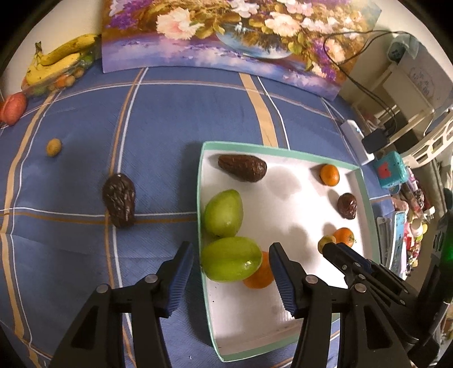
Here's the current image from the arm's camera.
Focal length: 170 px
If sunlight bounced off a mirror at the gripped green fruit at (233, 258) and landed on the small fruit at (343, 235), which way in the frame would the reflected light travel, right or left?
right
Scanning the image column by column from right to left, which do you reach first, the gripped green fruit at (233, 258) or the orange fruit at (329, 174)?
the orange fruit
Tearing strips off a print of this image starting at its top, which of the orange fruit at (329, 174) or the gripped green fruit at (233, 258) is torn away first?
the orange fruit
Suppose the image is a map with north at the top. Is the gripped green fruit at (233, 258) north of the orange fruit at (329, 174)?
no
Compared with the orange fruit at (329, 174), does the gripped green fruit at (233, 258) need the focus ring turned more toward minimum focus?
yes
